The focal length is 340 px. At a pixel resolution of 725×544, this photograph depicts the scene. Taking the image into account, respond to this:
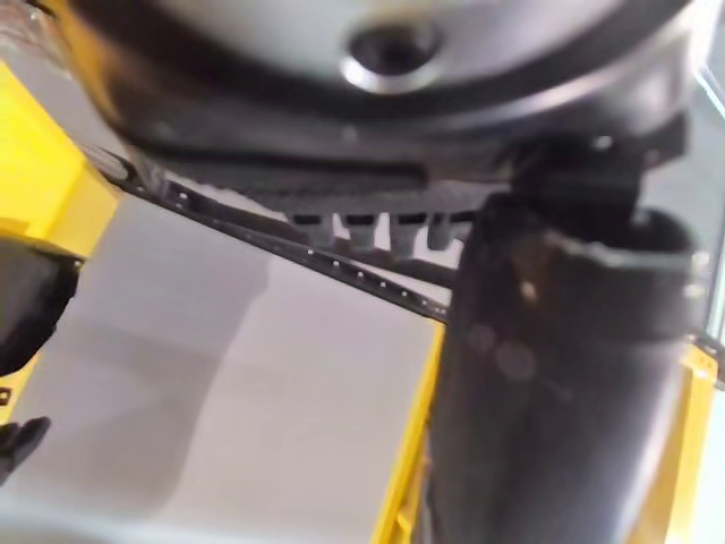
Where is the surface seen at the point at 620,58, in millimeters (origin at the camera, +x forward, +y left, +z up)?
(44, -32, 30)

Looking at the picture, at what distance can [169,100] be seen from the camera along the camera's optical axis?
48 millimetres

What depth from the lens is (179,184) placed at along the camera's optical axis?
524 millimetres

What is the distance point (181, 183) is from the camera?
20.65 inches

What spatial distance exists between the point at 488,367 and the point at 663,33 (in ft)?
0.165

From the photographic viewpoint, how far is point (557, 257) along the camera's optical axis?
0.152ft

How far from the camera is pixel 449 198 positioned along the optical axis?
67mm

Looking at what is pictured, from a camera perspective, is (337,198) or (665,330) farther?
(337,198)

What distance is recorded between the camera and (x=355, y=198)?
7.0 centimetres

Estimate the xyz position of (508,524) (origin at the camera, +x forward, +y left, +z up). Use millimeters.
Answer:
(56, -22, -39)

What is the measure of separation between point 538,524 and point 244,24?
84 mm

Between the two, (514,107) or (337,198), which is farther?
(337,198)

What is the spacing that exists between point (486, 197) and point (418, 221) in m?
0.029

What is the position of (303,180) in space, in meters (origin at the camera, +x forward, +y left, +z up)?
(0.062, 0.014, 0.020)

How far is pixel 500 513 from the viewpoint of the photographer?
0.056 metres

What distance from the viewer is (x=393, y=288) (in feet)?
2.292

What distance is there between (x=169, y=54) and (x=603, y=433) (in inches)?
3.11

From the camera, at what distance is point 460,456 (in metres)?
0.060

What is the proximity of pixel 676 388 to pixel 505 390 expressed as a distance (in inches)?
0.90

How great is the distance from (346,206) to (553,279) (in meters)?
0.046

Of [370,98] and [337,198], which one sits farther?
[337,198]
